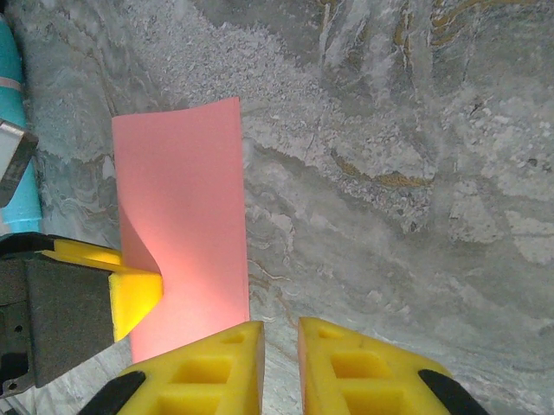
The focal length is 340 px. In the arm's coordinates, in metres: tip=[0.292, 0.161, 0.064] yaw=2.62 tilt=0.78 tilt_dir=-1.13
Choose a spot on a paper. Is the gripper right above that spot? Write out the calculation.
Paper: pixel (187, 191)
Spot straight below the gripper: (361, 294)
Gap right in the picture ≈ -0.105 m
Gap up in the picture ≈ 0.042 m
Picture right, in the arm's axes = (cos(yaw), sin(yaw)) = (cos(2.62), sin(2.62)) = (-0.867, 0.498)
Picture up, in the arm's axes = (-sin(yaw), cos(yaw)) = (-0.498, -0.867)
Move = gap right × picture right + gap up × picture up = -0.105 × (-0.867, 0.498) + 0.042 × (-0.498, -0.867) = (0.070, -0.089) m
Target = tip + move = (0.292, 0.161) + (0.070, -0.089) = (0.362, 0.072) m
Distance to move = √(0.070² + (-0.089)²) = 0.113 m
Lined up (within 0.02 m)? 0.113 ≥ 0.02, so no
